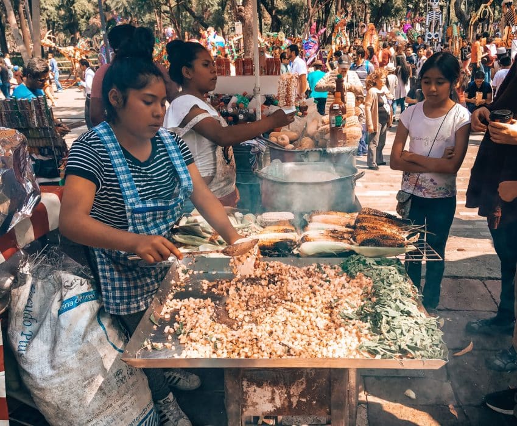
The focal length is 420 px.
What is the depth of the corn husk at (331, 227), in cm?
318.2
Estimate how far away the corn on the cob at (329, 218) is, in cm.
332.0
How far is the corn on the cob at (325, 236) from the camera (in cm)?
302.1
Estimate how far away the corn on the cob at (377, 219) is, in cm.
308.6
